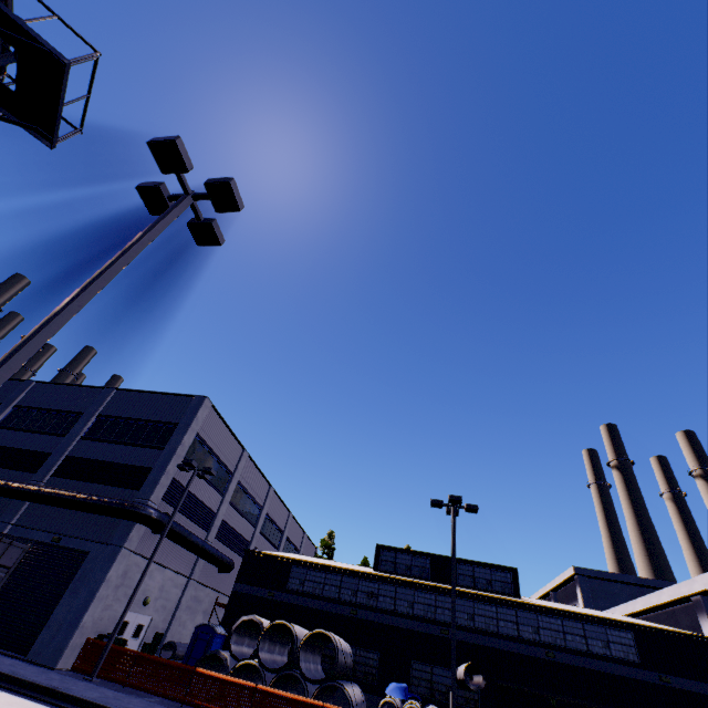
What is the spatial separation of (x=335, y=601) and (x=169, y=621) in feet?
36.1

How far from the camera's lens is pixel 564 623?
22297mm

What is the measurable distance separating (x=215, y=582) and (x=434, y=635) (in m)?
17.3

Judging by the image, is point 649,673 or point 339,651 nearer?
point 339,651

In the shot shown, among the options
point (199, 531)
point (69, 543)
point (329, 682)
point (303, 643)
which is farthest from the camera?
point (199, 531)

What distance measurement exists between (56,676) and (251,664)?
8.18 meters

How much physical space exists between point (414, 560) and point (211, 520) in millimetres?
16280

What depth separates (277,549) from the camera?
40.3 metres

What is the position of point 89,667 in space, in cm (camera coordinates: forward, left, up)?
(1645, 1231, -1458)

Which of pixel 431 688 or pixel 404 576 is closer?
pixel 431 688

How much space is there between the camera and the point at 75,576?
18.7 m

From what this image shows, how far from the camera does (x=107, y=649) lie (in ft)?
54.0

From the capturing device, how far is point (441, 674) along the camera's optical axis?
70.3 ft

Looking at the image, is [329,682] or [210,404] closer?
[329,682]

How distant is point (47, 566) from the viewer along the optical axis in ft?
64.0

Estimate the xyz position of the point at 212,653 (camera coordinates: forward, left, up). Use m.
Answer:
(18.30, 7.29, -15.47)

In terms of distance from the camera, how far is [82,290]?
5.80 metres

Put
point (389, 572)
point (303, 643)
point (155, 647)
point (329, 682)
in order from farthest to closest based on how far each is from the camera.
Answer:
point (389, 572)
point (155, 647)
point (303, 643)
point (329, 682)

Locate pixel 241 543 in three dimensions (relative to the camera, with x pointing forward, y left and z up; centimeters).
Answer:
(3228, 1024, -1730)

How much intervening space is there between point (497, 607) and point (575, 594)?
27.4 m

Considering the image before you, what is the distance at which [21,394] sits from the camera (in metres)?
28.3

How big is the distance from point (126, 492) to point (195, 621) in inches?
487

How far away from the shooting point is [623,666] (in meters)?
20.6
